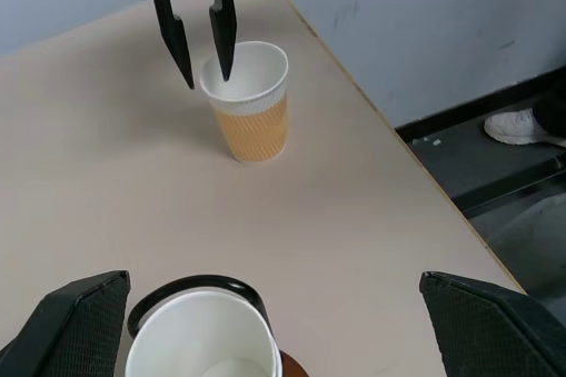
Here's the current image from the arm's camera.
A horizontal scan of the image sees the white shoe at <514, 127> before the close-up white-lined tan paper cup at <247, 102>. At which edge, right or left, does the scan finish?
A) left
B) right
A
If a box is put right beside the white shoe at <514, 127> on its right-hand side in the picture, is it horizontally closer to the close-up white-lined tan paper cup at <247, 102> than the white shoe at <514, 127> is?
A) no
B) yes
A
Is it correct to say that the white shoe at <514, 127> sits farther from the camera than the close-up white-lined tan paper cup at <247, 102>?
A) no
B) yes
B
